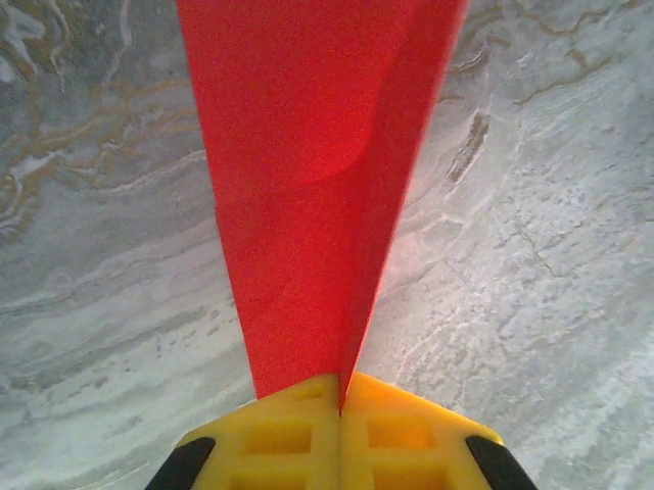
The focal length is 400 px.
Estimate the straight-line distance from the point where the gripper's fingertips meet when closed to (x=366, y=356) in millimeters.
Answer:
20

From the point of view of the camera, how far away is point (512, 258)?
0.12 meters

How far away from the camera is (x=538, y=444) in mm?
123

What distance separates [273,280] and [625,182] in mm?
123

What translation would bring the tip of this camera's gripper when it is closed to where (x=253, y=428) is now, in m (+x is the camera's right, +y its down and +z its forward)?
(-0.015, -0.004, -0.025)

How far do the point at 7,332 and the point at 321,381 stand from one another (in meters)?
0.07

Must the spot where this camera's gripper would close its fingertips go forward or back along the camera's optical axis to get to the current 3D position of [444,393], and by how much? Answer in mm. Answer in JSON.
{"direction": "forward", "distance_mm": 23}

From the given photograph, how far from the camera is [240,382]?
10.2cm

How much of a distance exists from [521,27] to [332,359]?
119 millimetres

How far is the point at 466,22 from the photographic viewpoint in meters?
0.12

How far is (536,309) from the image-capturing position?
4.91 inches

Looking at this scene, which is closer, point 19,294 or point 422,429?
point 422,429

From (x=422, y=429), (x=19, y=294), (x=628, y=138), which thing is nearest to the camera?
(x=422, y=429)

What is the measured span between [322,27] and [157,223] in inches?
2.71

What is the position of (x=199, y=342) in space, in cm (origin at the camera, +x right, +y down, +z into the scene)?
(-3.3, 2.4, 10.0)

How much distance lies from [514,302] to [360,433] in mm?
79

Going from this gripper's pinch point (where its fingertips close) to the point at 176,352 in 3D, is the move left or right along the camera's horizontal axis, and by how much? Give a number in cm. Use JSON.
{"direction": "left", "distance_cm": 4.0}

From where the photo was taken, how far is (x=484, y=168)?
122mm

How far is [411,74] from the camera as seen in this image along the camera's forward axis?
0.385 feet

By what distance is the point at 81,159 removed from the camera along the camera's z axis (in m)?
0.10

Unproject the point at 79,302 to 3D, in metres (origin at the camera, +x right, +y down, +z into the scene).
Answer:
(-0.060, 0.014, 0.094)

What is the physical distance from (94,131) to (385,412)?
9.2 cm

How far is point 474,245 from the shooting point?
12.0 centimetres

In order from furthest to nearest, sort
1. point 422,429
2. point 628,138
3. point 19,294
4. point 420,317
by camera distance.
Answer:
point 628,138 → point 420,317 → point 19,294 → point 422,429

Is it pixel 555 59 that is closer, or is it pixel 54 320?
pixel 54 320

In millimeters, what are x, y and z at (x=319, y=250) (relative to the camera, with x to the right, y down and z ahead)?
(-3, 1, 109)

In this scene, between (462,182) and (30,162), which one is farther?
(462,182)
